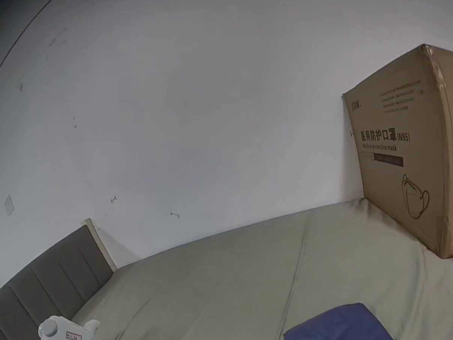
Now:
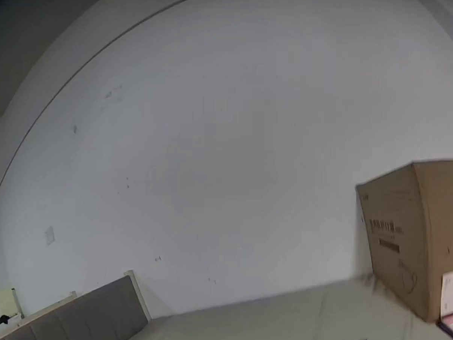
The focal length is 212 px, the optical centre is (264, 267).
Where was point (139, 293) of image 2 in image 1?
[100, 242]
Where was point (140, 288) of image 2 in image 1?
[100, 237]
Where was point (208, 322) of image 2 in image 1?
[171, 264]
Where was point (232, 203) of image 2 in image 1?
[191, 121]
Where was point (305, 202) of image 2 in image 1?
[280, 113]
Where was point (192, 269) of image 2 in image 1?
[151, 205]
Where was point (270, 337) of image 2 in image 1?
[238, 275]
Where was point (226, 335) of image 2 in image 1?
[188, 277]
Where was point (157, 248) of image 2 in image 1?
[111, 188]
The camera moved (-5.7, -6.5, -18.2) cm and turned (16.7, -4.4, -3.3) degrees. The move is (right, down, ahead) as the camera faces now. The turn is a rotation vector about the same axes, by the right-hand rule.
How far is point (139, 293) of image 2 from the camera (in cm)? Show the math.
In image 1: (100, 242)
Lens distortion: too large to triangulate
Depth ≈ 134.8 cm
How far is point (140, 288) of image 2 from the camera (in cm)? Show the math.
In image 1: (100, 237)
Lens distortion: too large to triangulate
Depth ≈ 136.2 cm
